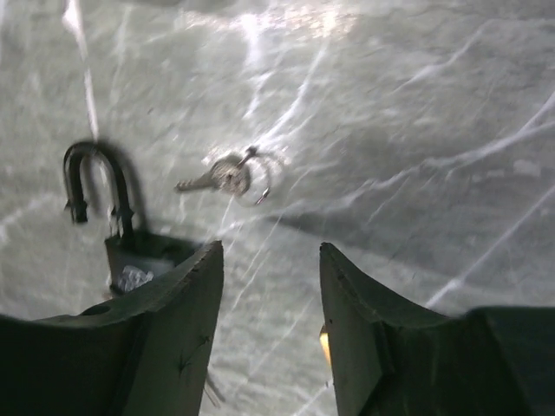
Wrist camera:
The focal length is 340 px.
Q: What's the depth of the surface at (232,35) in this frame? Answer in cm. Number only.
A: 13.6
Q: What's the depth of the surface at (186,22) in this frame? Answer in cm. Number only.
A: 14.1
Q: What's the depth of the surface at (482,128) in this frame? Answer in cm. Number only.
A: 12.0
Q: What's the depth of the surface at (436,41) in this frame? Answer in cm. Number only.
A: 11.4
